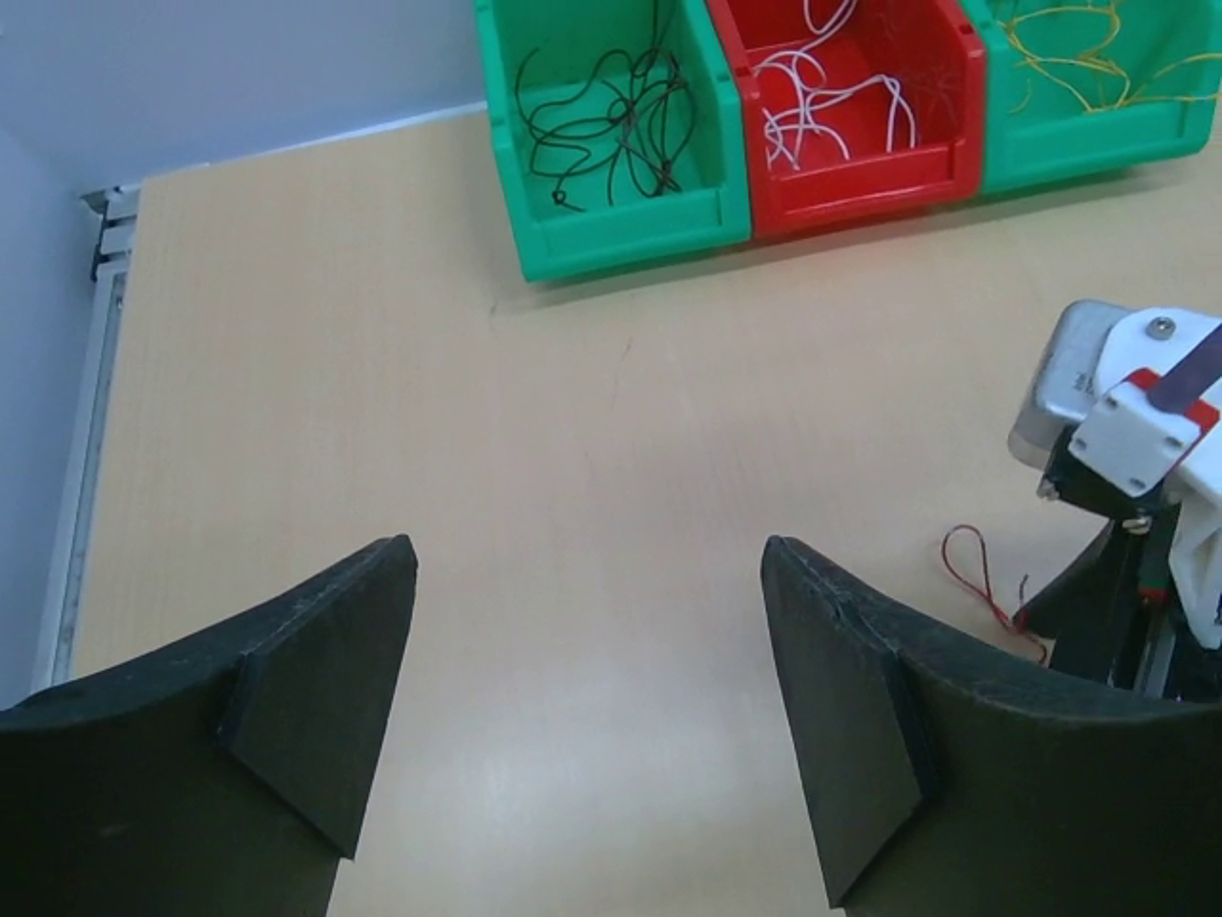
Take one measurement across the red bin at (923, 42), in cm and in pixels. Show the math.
Physical size ≈ 11.9 cm
Edge pixels: (743, 119), (984, 70)
Size in pixels = √((984 - 743)² + (119 - 70)²) = 246 px
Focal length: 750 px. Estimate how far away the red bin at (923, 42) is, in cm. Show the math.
Distance from the camera = focal length × physical size / size in pixels = 750 × 11.9 / 246 = 36.3 cm
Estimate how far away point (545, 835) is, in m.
0.301
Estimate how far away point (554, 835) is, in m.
0.301
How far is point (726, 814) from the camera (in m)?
0.299
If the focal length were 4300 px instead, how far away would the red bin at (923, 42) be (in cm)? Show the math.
Distance from the camera = focal length × physical size / size in pixels = 4300 × 11.9 / 246 = 208.0 cm
